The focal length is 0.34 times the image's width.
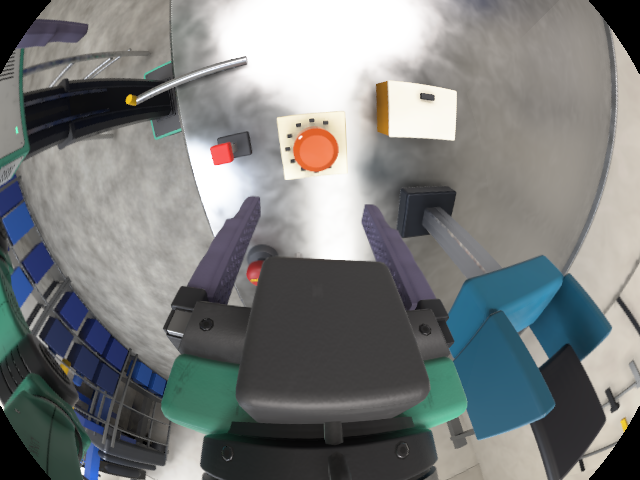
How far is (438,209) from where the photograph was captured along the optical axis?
1.223 ft

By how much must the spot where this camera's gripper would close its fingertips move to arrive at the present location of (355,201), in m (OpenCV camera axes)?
(0.073, -0.049, 0.237)

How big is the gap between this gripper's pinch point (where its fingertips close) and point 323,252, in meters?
0.302

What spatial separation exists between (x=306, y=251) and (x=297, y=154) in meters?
0.223

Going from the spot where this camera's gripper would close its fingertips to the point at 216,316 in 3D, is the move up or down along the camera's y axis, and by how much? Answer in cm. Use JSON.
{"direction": "down", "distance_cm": 4.7}

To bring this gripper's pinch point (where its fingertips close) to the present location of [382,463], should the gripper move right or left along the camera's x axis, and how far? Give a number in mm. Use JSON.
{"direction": "right", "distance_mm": 17}

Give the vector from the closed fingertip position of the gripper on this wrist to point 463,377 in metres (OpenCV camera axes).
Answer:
(0.164, 0.175, 0.001)

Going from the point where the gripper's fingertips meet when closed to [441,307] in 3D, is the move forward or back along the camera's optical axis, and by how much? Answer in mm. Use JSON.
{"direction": "back", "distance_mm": 88}

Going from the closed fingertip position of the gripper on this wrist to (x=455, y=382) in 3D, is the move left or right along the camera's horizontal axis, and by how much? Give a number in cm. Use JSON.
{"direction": "right", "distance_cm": 4.4}

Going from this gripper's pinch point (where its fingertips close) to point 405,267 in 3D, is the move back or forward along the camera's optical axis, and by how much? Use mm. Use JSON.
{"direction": "back", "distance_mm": 65}

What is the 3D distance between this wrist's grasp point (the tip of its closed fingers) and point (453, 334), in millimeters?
215

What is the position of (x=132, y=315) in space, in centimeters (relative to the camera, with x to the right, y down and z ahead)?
(-244.4, 98.4, 195.9)

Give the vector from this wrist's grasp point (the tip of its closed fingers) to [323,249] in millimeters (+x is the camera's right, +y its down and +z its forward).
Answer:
(13, 44, 293)

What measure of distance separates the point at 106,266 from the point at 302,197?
2536 mm

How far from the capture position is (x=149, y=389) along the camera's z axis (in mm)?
2668

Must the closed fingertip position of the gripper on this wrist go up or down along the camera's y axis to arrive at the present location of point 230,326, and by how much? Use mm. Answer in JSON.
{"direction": "down", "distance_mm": 49}

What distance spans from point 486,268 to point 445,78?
337 mm

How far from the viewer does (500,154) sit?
14.09 inches

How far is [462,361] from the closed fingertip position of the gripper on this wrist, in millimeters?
225

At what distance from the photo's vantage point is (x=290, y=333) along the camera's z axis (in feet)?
0.110
